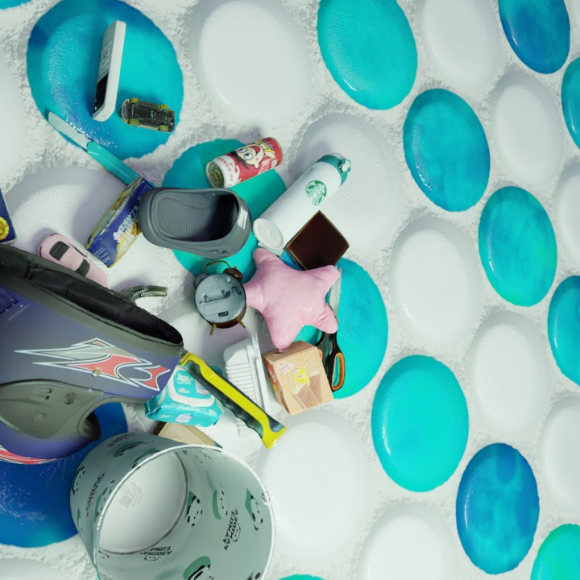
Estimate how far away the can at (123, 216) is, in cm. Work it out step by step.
Opposite edges: (151, 184), (96, 258)
Actual size across the view ≈ 13.9 cm
Size in the image = √((151 − 96)² + (258 − 184)²) = 92 px
Focal length ≈ 740 px
Depth = focal length × actual size / size in the image = 740 × 13.9 / 92 = 111.8 cm
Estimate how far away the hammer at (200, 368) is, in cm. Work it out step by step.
Opposite edges: (136, 286), (273, 446)
Actual size across the view ≈ 31.3 cm
Size in the image = √((273 − 136)² + (446 − 286)²) = 211 px
Depth = focal length × actual size / size in the image = 740 × 31.3 / 211 = 109.8 cm
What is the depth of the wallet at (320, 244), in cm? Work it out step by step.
Opposite edges: (297, 265), (336, 227)
Actual size across the view ≈ 9.7 cm
Size in the image = √((336 − 297)² + (265 − 227)²) = 54 px
Depth = focal length × actual size / size in the image = 740 × 9.7 / 54 = 132.9 cm
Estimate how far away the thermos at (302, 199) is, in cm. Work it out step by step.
Opposite edges: (340, 155), (260, 246)
Actual size across the view ≈ 21.2 cm
Size in the image = √((340 − 260)² + (246 − 155)²) = 121 px
Depth = focal length × actual size / size in the image = 740 × 21.2 / 121 = 129.7 cm
